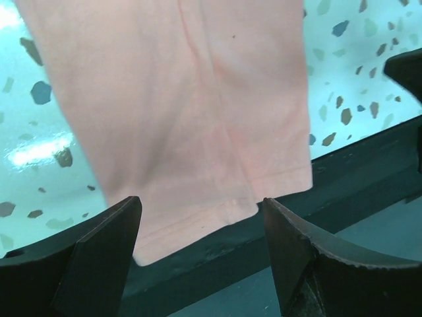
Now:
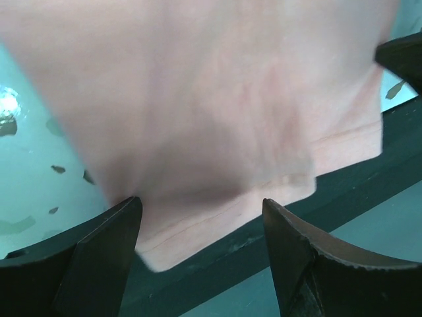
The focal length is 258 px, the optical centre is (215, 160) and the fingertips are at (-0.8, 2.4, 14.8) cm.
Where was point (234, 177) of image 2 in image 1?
[197, 198]
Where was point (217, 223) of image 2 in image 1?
[186, 233]
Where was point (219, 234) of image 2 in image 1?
[187, 242]
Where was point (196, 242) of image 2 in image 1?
[170, 247]
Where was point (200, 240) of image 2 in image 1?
[173, 246]
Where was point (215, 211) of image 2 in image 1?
[185, 223]
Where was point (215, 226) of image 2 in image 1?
[185, 235]
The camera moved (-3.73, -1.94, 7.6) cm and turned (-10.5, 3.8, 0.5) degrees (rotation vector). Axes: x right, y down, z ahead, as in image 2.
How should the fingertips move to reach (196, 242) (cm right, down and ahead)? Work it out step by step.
Same point in image 1: (170, 247)
Lens distortion: small
Without the rotation = (170, 247) rotated by (10.5, -3.8, -0.5) degrees = (155, 198)
Shift in y = 198 - 242 = -44 px
Pixels from centre = 198 - 160 = 38 px
Depth = (focal length * move down - pixels from centre * move ahead) / shift = (258 * (-1.94) - 38 * 7.6) / (-44) = (-500.52 - 288.8) / (-44) = -789.32 / (-44) = 17.9 cm
Right of the camera = (x - centre x) * depth / focal length = (196 - 215) * 17.9 / 258 = -1.3 cm
Down from the camera = (y - centre y) * depth / focal length = (242 - 160) * 17.9 / 258 = 5.7 cm
From the fingertips = (right, down, depth) - fingertips = (-1.3, 5.7, 17.9) - (-0.8, 2.4, 14.8) = (-0.5, 3.3, 3.1) cm
Is that point where the fingertips would close? no
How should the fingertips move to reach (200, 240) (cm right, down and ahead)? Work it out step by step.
Same point in image 1: (173, 246)
Lens distortion: small
Without the rotation = (173, 246) rotated by (10.5, -3.8, -0.5) degrees = (158, 197)
Shift in y = 197 - 240 = -43 px
Pixels from centre = 197 - 160 = 37 px
Depth = (focal length * move down - pixels from centre * move ahead) / shift = (258 * (-1.94) - 37 * 7.6) / (-43) = (-500.52 - 281.2) / (-43) = -781.72 / (-43) = 18.2 cm
Right of the camera = (x - centre x) * depth / focal length = (200 - 215) * 18.2 / 258 = -1.1 cm
Down from the camera = (y - centre y) * depth / focal length = (240 - 160) * 18.2 / 258 = 5.6 cm
From the fingertips = (right, down, depth) - fingertips = (-1.1, 5.6, 18.2) - (-0.8, 2.4, 14.8) = (-0.3, 3.2, 3.4) cm
Is that point where the fingertips would close? no
